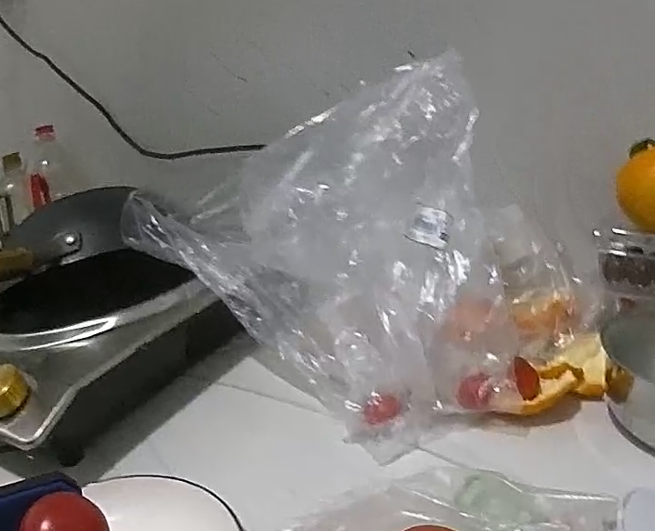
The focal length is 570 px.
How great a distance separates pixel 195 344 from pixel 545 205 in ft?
1.356

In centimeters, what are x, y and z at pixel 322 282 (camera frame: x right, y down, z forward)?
(-0.3, 1.3, 43.3)

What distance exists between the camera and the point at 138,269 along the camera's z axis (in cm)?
55.9

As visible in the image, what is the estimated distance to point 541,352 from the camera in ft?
1.490

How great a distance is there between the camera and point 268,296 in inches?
19.88

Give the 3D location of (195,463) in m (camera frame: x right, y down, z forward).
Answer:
(-0.103, 0.144, 0.406)

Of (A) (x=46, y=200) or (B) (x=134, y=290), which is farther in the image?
(A) (x=46, y=200)

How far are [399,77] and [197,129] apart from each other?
1.467 feet

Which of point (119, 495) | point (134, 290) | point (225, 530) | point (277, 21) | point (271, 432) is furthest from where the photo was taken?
point (277, 21)

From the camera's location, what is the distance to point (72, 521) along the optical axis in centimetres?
13.2

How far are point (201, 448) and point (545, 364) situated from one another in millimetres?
291

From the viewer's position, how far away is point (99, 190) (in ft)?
2.141

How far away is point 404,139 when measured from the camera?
16.39 inches

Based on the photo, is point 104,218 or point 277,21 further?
point 277,21

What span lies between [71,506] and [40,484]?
0.017 m

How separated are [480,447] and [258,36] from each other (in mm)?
587

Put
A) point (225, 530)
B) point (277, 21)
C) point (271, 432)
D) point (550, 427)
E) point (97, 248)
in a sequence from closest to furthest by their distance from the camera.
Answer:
point (225, 530) → point (550, 427) → point (271, 432) → point (97, 248) → point (277, 21)

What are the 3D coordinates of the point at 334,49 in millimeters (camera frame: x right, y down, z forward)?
(-1, -273, 685)

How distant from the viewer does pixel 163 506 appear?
1.079ft

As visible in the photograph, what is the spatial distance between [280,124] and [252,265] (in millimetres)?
281

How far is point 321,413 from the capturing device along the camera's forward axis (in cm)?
45.8

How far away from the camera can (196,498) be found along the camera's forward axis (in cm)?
32.2

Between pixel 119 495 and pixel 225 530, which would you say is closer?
pixel 225 530
